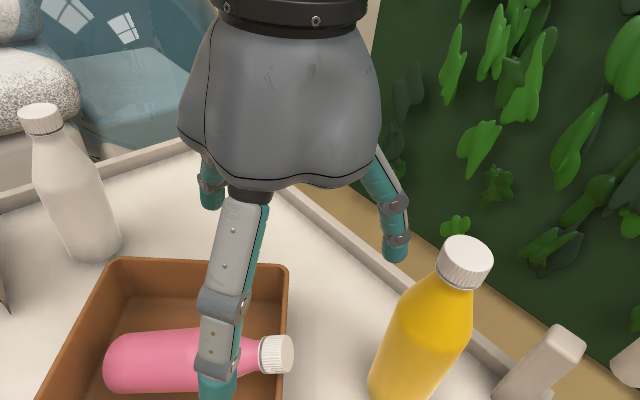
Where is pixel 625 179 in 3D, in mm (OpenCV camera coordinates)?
(742, -50, 896)

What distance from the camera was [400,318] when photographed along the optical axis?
0.999ft

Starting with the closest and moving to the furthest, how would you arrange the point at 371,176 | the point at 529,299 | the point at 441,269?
the point at 371,176 < the point at 441,269 < the point at 529,299

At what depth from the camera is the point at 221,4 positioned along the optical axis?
0.406 ft

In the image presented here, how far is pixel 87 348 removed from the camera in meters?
0.36

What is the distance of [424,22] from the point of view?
1199 millimetres

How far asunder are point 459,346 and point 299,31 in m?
0.27

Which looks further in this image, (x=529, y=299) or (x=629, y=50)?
(x=529, y=299)

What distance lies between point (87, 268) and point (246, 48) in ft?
1.58

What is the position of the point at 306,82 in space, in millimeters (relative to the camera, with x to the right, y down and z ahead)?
(-5, -41, 130)

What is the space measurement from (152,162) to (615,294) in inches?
51.34

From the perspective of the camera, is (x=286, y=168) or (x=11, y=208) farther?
(x=11, y=208)

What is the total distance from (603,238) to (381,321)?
0.94 meters

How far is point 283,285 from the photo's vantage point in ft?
1.33

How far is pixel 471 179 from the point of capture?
1.30 m

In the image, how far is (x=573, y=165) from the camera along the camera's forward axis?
0.98 meters

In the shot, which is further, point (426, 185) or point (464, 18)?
point (426, 185)

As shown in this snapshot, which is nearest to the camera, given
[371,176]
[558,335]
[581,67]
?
[371,176]

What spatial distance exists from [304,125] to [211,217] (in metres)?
0.48

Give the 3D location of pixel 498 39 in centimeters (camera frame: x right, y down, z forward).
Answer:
(47.4, -42.6, 97.9)

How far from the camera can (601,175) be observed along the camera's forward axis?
38.19 inches

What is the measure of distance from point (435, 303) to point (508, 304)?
4.491 feet

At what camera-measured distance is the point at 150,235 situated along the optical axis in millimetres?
543
